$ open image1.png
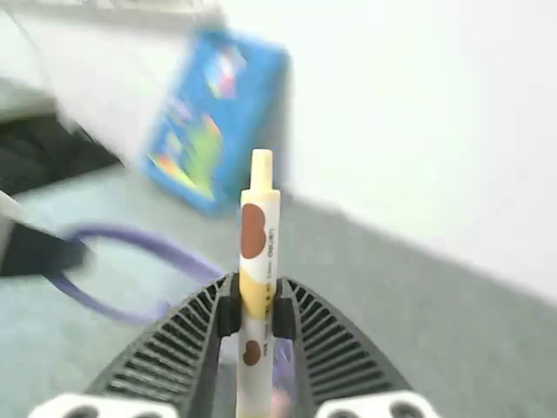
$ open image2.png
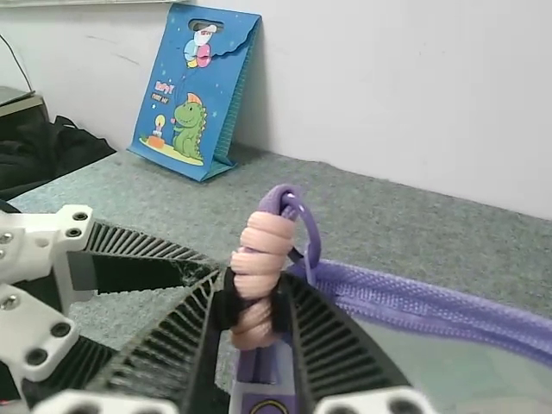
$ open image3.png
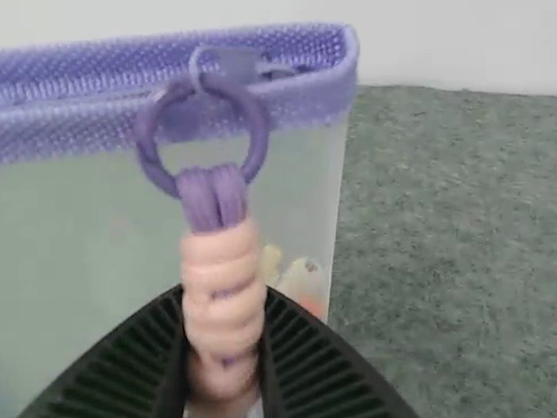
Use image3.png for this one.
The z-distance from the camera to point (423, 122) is 398 mm.
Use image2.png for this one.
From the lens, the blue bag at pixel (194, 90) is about 617 mm away.
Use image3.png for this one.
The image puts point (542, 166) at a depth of 371 mm.
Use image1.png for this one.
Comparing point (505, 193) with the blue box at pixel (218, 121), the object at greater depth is the blue box at pixel (218, 121).
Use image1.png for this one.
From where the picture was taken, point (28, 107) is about 1079 mm away.
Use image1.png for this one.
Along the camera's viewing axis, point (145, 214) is 589 mm out.
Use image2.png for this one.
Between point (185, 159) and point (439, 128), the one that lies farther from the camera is point (185, 159).
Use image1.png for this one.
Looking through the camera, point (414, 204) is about 533 mm away.
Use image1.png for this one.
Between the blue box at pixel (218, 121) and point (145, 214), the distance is 181 mm.
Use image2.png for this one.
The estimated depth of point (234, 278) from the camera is 121 mm.
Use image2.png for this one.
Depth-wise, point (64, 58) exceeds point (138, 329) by 544 mm.
